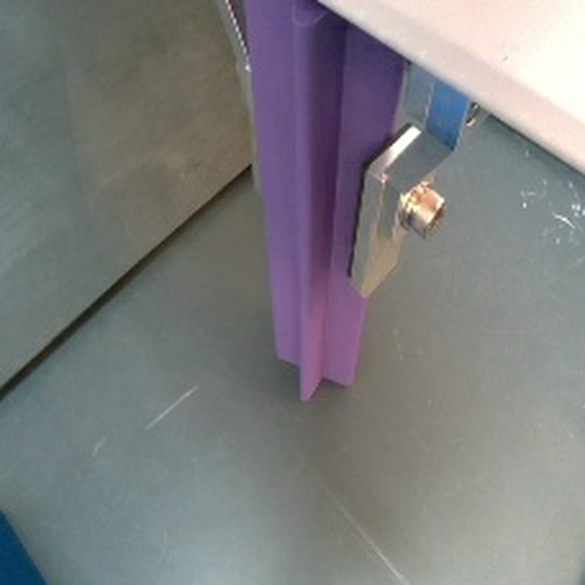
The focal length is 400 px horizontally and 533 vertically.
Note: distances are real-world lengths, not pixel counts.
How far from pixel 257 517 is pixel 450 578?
0.087m

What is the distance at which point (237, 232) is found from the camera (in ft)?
0.858

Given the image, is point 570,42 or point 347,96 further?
point 347,96

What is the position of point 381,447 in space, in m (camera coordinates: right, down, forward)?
(0.044, 0.058, 0.198)

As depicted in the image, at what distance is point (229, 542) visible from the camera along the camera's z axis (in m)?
0.180

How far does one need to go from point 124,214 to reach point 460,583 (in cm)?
22.4

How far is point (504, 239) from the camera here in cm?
25.7

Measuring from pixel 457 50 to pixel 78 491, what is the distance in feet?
0.677

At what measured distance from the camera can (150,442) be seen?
0.201 metres

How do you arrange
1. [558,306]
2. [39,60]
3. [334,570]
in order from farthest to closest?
[558,306] → [39,60] → [334,570]

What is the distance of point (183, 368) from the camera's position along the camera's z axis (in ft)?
0.717

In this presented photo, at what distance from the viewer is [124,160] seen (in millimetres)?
234

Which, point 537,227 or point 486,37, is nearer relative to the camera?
point 486,37

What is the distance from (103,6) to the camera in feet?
0.737

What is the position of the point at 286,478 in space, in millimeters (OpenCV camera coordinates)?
(-3, 67, 192)

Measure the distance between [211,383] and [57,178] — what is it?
0.117 meters

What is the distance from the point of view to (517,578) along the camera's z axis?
0.564ft

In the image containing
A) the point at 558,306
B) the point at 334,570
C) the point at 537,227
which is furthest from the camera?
the point at 537,227

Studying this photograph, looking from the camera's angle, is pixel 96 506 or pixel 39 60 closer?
pixel 96 506

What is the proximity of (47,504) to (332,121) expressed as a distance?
0.184 meters

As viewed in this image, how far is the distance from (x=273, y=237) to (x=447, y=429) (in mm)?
121

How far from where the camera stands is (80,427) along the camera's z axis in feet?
0.670

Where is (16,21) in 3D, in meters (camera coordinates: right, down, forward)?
(-0.139, -0.103, 0.203)
